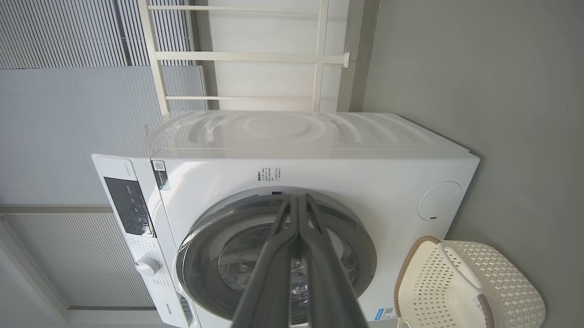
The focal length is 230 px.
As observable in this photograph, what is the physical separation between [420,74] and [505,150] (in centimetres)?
36.1

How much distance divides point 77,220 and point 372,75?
6.363ft

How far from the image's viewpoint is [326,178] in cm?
43.8

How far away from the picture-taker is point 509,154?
408mm

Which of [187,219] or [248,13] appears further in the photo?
[248,13]

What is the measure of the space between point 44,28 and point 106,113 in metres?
0.45

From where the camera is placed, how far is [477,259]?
358mm

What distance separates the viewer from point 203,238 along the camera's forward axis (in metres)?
0.43

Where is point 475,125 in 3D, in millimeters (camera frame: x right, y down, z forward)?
(408, -82, 484)

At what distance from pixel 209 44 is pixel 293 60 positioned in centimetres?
40.4

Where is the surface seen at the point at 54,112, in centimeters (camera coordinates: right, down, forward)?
(-122.9, -26.2, 111.2)

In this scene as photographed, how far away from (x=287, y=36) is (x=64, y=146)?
1344 millimetres

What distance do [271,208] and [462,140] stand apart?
0.47 metres

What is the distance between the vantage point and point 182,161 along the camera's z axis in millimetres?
400

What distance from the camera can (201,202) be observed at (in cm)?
44.6

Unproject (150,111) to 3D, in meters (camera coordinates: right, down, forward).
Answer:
(-0.729, -0.266, 1.150)

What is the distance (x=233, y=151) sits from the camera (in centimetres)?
42.7

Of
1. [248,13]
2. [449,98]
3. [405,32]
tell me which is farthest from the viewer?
[248,13]

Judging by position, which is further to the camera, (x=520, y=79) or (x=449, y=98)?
(x=449, y=98)

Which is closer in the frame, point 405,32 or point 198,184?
point 198,184

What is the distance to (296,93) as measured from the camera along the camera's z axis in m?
1.18

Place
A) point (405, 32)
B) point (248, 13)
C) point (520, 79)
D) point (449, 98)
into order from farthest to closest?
point (248, 13) → point (405, 32) → point (449, 98) → point (520, 79)

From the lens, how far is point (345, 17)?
1.05 m
